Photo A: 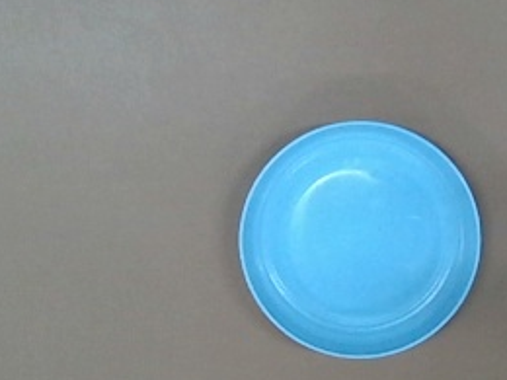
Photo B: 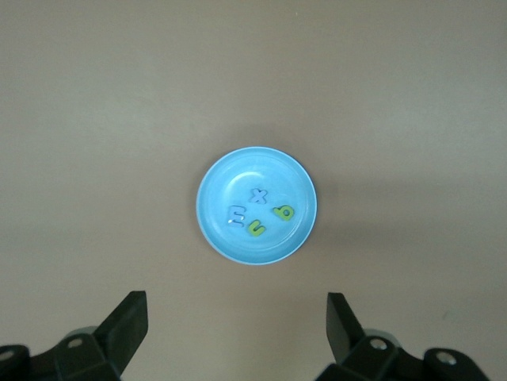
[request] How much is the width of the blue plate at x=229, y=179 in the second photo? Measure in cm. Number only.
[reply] 20.3
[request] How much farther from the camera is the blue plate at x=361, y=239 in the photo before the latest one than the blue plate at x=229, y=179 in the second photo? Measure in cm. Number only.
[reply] 12.1
